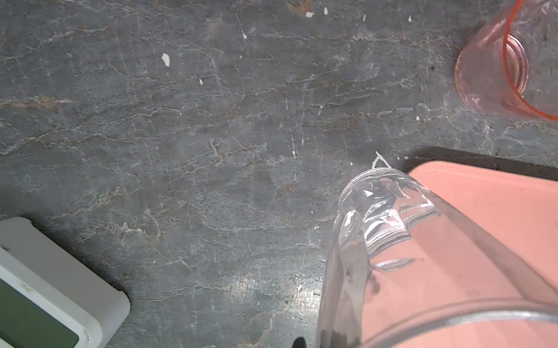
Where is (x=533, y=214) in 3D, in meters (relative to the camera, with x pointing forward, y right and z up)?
(0.250, 0.239, -0.036)

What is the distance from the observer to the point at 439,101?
25.4cm

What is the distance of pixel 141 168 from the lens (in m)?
0.297

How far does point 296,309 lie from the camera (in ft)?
0.961

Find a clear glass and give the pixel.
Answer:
[426, 302]

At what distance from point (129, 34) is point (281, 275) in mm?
242

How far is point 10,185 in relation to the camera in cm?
31.5

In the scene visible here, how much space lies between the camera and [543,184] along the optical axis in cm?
24.2

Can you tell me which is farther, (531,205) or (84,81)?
(84,81)

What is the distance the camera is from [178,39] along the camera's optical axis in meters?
0.280

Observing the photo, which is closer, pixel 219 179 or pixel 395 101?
pixel 395 101

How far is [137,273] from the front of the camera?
30.9 centimetres

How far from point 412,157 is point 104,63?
284 millimetres

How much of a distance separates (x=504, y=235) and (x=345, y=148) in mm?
171

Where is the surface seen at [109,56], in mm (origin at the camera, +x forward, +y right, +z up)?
(290, -144, 95)

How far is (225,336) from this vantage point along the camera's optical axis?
1.002 ft
